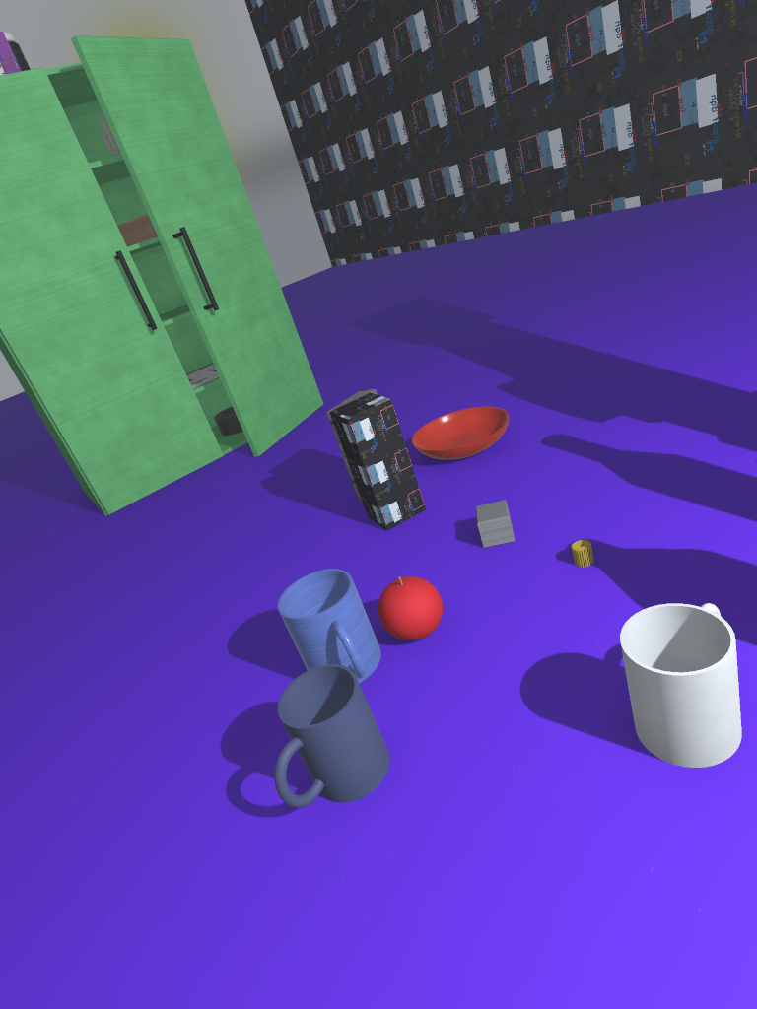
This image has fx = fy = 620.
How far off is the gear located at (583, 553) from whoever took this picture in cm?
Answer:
71.7
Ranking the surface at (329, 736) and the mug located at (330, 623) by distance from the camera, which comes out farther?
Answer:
mug located at (330, 623)
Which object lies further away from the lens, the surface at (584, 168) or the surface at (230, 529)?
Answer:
surface at (584, 168)
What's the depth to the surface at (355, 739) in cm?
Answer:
52.1
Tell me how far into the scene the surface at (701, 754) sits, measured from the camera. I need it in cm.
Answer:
46.6
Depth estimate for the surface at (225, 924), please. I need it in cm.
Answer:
48.0
